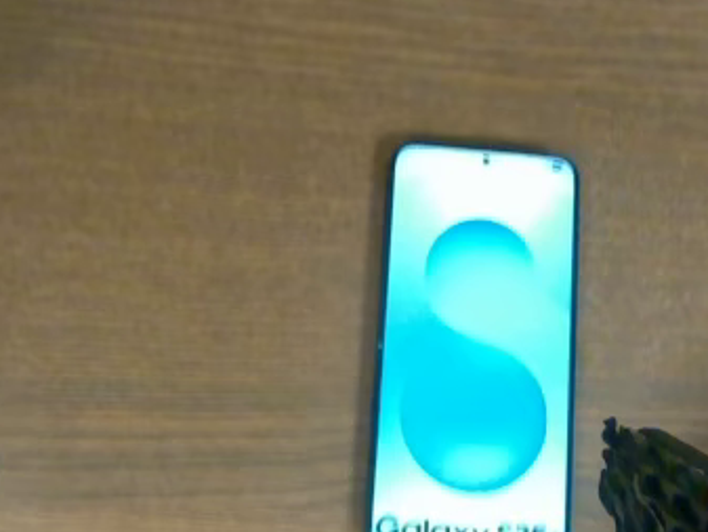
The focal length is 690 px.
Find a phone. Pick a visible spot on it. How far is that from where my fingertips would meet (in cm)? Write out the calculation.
Where the fingertips would meet: pixel (301, 459), depth ≈ 9.5 cm
Phone: pixel (471, 434), depth ≈ 25.6 cm
Forward = object depth − fingertip depth = 25.6 − 9.5 = 16.1 cm
Right of the fingertips ≈ 6.2 cm
Down from the fingertips ≈ 4.7 cm
Distance = √(forward² + right² + down²) = √(16.1² + 6.2² + 4.7²) = 17.9 cm
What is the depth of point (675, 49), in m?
0.29
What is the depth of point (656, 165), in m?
0.29
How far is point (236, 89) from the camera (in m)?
0.28
